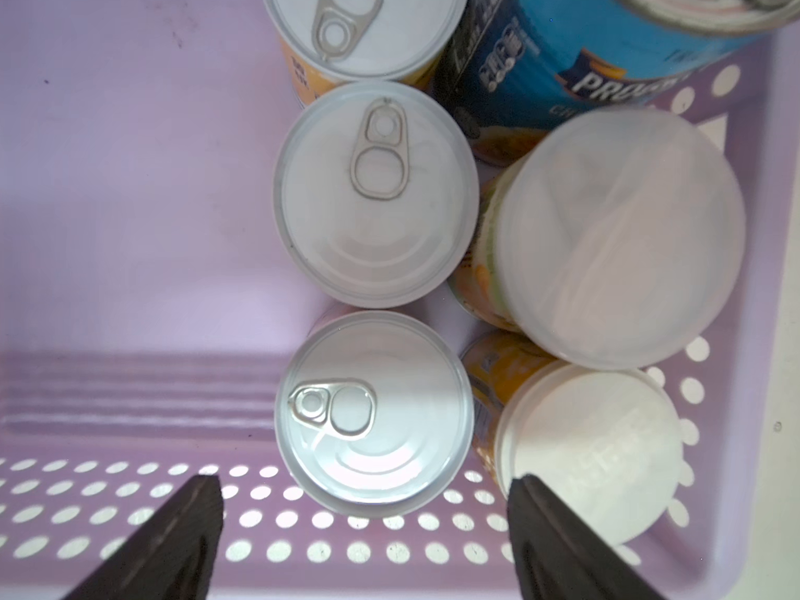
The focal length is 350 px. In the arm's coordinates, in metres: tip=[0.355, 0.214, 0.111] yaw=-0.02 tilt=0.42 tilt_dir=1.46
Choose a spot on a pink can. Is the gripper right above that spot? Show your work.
Pink can: pixel (373, 413)
Going straight down, the gripper lands at: (369, 430)
Gap right in the image: about 0.002 m
Gap up in the image: about 0.006 m
Image right, in the arm's axes = (cos(yaw), sin(yaw)) = (cos(-0.02), sin(-0.02)) = (1.000, -0.020)
Image up, in the arm's axes = (-sin(yaw), cos(yaw)) = (0.020, 1.000)
Move = gap right * image right + gap up * image up = 0.002 * (1.000, -0.020) + 0.006 * (0.020, 1.000) = (0.002, 0.006) m
Target = tip + move = (0.355, 0.214) + (0.002, 0.006) = (0.357, 0.220) m
Distance to move = sqrt(0.002^2 + 0.006^2) = 0.006 m
Lined up (within 0.02 m)? 0.006 < 0.02, so yes
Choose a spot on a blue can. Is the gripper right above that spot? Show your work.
Blue can: pixel (592, 43)
Going straight down, the gripper lands at: (369, 430)
Gap right in the image: about 0.058 m
Gap up in the image: about 0.114 m
Image right, in the arm's axes = (cos(yaw), sin(yaw)) = (cos(-0.02), sin(-0.02)) = (1.000, -0.020)
Image up, in the arm's axes = (-sin(yaw), cos(yaw)) = (0.020, 1.000)
Move = gap right * image right + gap up * image up = 0.058 * (1.000, -0.020) + 0.114 * (0.020, 1.000) = (0.060, 0.113) m
Target = tip + move = (0.355, 0.214) + (0.060, 0.113) = (0.415, 0.327) m
Distance to move = sqrt(0.060^2 + 0.113^2) = 0.128 m
Lined up (within 0.02 m)? 0.128 >= 0.02, so no
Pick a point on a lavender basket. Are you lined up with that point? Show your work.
Lavender basket: pixel (49, 531)
Going straight down, the gripper lands at: (369, 430)
Gap right in the image: about -0.120 m
Gap up in the image: about -0.035 m
Image right, in the arm's axes = (cos(yaw), sin(yaw)) = (cos(-0.02), sin(-0.02)) = (1.000, -0.020)
Image up, in the arm's axes = (-sin(yaw), cos(yaw)) = (0.020, 1.000)
Move = gap right * image right + gap up * image up = -0.120 * (1.000, -0.020) + (-0.035) * (0.020, 1.000) = (-0.121, -0.033) m
Target = tip + move = (0.355, 0.214) + (-0.121, -0.033) = (0.234, 0.181) m
Distance to move = sqrt((-0.121)^2 + (-0.033)^2) = 0.125 m
Lined up (within 0.02 m)? 0.125 >= 0.02, so no
